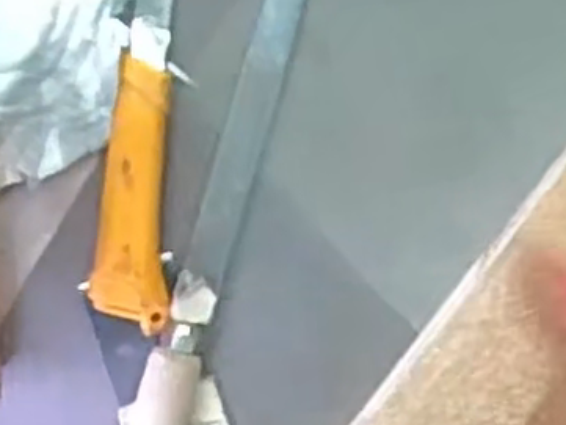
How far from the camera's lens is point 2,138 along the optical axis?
0.504m

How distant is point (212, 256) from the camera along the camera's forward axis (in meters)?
0.521

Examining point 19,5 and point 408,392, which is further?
point 408,392

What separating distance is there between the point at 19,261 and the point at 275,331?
0.135m

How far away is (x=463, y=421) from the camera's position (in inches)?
21.40

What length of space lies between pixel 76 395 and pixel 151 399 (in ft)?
0.149

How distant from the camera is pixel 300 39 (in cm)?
52.7

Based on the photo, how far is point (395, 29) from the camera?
1.772 feet

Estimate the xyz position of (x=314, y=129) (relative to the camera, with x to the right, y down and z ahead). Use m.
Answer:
(0.016, -0.042, 0.535)

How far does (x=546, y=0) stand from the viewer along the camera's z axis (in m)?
0.550

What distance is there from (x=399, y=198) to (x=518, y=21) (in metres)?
0.108

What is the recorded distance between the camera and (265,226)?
53.1cm

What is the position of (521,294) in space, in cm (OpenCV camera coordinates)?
(12.0, 4.1, 54.1)

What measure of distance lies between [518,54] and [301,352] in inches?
7.45

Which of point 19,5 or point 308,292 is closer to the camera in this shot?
point 19,5

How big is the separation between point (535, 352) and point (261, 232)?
154mm

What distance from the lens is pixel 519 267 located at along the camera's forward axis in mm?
541

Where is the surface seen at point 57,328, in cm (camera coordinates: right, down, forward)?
(-11.5, 5.9, 52.4)

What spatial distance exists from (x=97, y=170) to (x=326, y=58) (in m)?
0.128

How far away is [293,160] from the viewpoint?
53.3cm
